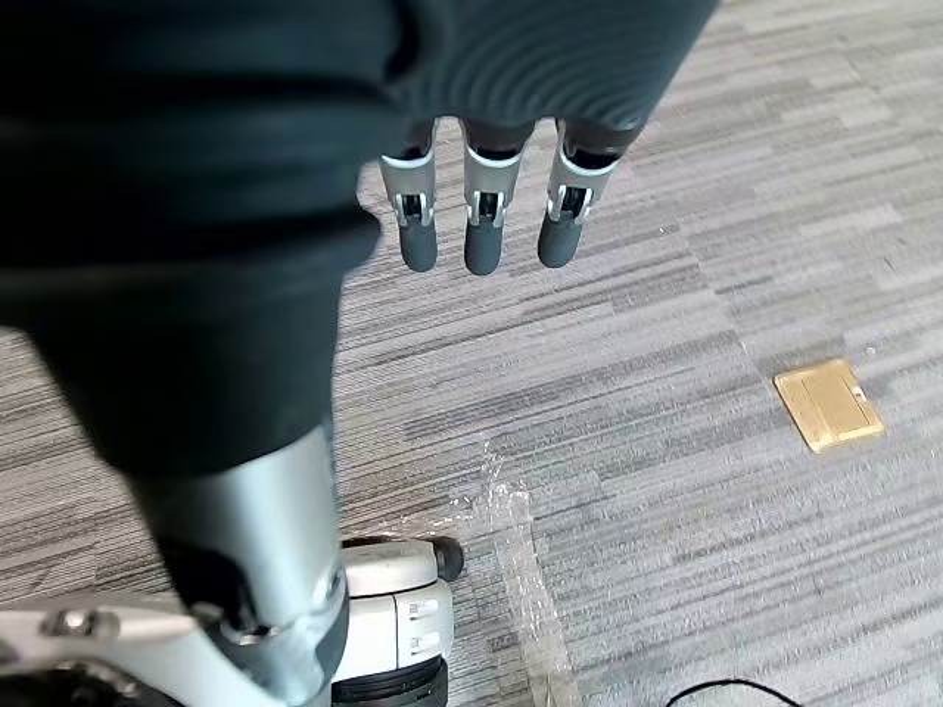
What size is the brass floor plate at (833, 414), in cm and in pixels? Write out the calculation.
Real span: about 12.4 cm
Edges: (810, 367), (848, 442)
Span in the image = sqrt((848 - 810)^2 + (442 - 367)^2) = 84 px
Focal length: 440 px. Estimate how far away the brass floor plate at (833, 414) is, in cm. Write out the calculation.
Depth = focal length * real span / span in the image = 440 * 12.4 / 84 = 65.0 cm
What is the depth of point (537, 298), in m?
0.788
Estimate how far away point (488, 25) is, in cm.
7.1
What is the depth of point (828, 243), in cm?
79.2
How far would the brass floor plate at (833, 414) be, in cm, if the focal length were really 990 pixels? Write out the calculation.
Depth = focal length * real span / span in the image = 990 * 12.4 / 84 = 146.1 cm
